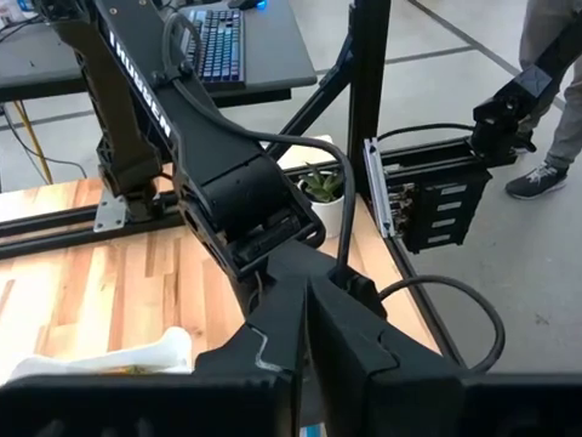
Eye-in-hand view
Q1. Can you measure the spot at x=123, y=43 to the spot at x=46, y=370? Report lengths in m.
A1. My estimate is 0.35m.

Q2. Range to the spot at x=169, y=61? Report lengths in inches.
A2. It's about 11in away.

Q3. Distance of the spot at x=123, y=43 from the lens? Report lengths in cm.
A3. Depth: 27cm.

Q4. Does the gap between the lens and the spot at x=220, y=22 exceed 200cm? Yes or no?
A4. No.

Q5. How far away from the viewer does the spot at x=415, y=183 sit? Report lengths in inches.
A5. Somewhere near 27in.

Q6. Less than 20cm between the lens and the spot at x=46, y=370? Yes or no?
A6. No.

